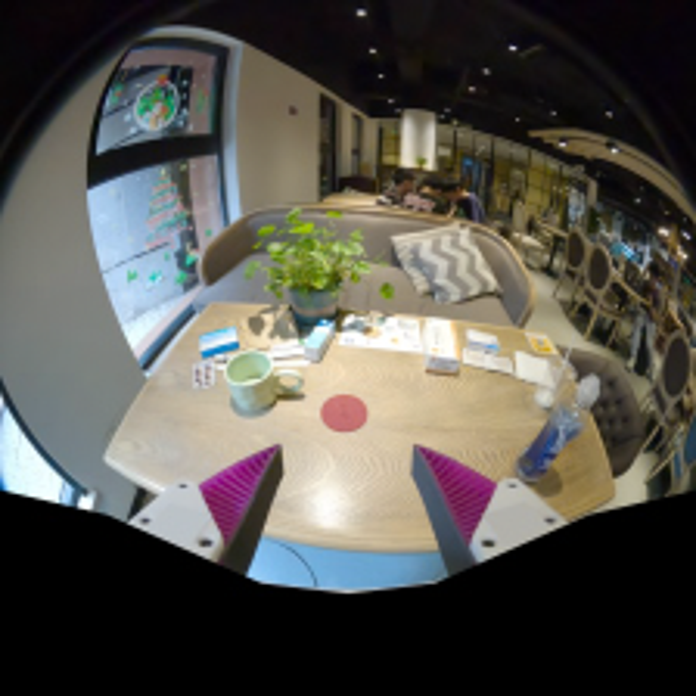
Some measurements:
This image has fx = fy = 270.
(1) Quick one: the point at (203, 402) or the blue label at (551, 430), which is farther out from the camera? Not visible? Then just say "skip".
Solution: I'd go with the point at (203, 402).
(2) distance from camera to the red round coaster? Not visible? Then just say "skip".
Solution: 518 millimeters from the camera.
(3) Give the pixel coordinates of a light wooden table. Not visible? Then just say "skip".
Solution: (368, 461)
